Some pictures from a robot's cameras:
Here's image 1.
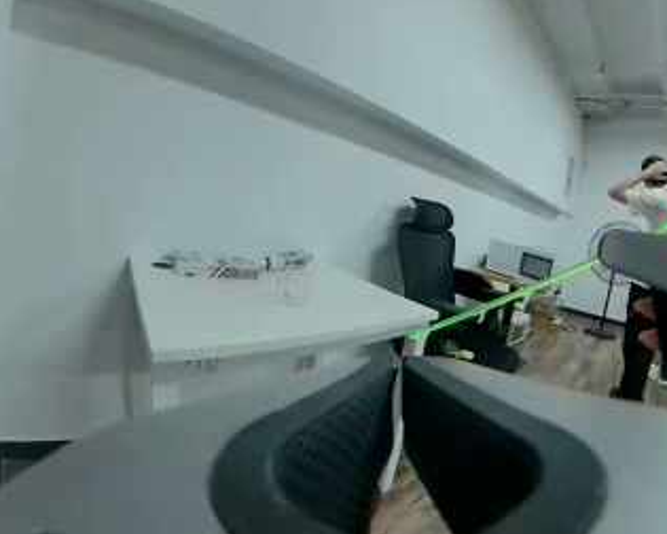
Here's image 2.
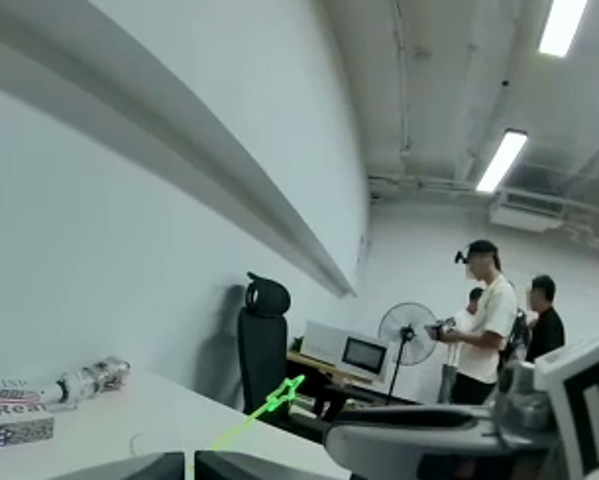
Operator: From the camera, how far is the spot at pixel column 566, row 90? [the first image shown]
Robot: ~2.87 m
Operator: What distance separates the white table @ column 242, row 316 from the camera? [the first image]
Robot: ~0.77 m
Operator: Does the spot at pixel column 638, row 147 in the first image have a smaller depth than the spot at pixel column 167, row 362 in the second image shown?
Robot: no
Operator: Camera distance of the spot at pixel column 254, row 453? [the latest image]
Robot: ~0.46 m
